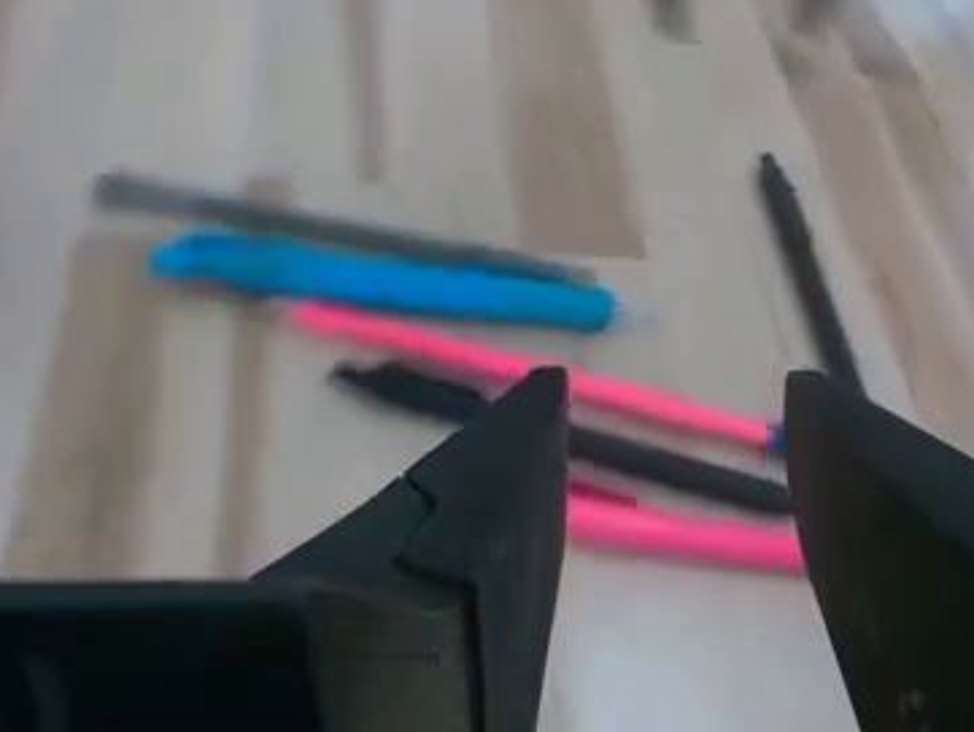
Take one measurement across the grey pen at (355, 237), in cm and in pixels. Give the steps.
Real span ~ 14.7 cm
Endpoints: (95, 185), (581, 283)
Apparent span = sqrt((581 - 95)**2 + (283 - 185)**2) = 496 px
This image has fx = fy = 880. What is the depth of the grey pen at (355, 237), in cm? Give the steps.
Distance from the camera = focal length * real span / apparent span = 880 * 14.7 / 496 = 26.1 cm
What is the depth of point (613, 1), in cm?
39.1
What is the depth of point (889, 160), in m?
0.38
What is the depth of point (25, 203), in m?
0.25
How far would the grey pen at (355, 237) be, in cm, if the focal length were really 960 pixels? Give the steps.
Distance from the camera = focal length * real span / apparent span = 960 * 14.7 / 496 = 28.5 cm
